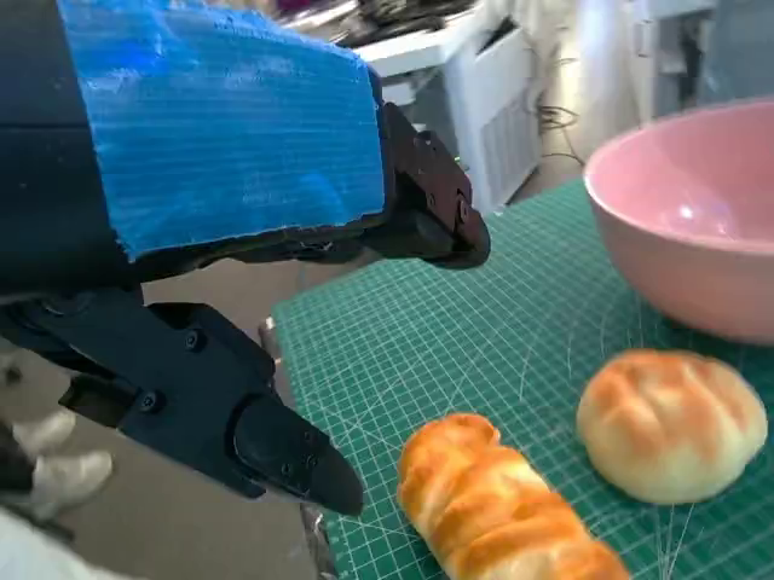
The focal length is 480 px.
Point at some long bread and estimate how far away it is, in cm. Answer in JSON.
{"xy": [503, 506], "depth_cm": 18.8}
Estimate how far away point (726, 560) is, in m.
0.197
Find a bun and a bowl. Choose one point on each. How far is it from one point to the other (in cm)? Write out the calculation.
Bun: pixel (671, 423), depth ≈ 20.7 cm
Bowl: pixel (695, 222), depth ≈ 34.5 cm
Offset across the image ≈ 15.0 cm
Depth offset = 34.5 − 20.7 = 13.8 cm
Total distance = √(offset across the image² + depth offset²) = √(15.0² + 13.8²) = 20.4 cm
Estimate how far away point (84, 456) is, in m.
1.352
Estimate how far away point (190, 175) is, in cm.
5.7
